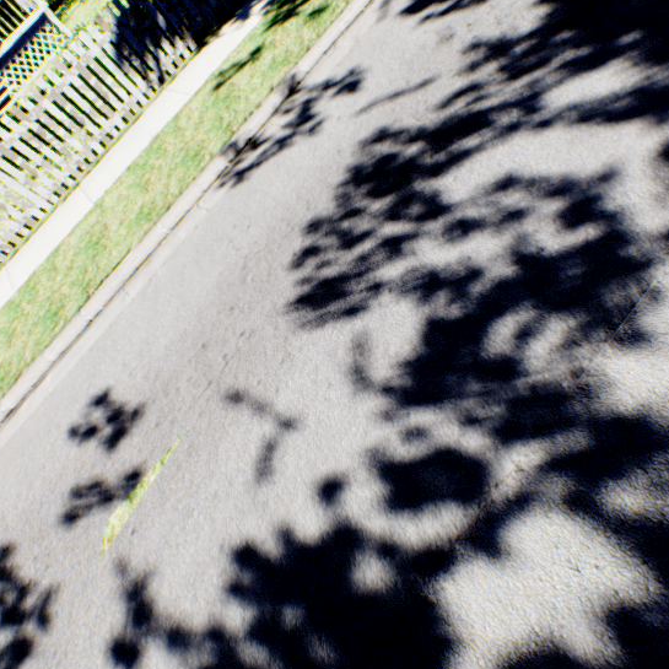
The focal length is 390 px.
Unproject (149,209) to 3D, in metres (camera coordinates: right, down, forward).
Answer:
(-2.38, -1.61, 4.97)

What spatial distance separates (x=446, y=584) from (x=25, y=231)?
8121 mm

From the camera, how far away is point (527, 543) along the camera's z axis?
74.5 inches

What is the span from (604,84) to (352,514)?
3413 mm

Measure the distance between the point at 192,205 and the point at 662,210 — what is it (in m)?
4.46

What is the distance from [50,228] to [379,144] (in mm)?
5668

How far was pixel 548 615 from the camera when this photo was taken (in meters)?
1.76

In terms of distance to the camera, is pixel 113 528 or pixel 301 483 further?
pixel 113 528

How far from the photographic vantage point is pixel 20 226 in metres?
6.62

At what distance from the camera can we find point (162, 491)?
3052mm

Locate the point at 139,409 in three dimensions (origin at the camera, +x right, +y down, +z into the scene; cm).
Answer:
(-178, 67, 359)

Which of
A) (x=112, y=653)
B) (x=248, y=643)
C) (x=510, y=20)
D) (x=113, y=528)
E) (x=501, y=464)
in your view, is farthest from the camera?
(x=510, y=20)

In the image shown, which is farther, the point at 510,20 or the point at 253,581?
the point at 510,20

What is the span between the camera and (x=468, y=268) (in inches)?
104

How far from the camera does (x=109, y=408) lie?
12.5ft

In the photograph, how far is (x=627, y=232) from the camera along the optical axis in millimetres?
2266

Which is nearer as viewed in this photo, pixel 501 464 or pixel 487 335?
pixel 501 464

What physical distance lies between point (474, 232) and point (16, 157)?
286 inches

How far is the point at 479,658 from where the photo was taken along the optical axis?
1.80 m

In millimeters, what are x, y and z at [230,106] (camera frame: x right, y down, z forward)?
(-1411, -3088, 5194)

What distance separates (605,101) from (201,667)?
176 inches

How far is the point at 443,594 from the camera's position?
196 cm

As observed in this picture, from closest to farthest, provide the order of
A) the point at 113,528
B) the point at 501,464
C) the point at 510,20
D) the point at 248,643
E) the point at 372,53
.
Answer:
the point at 501,464
the point at 248,643
the point at 113,528
the point at 510,20
the point at 372,53
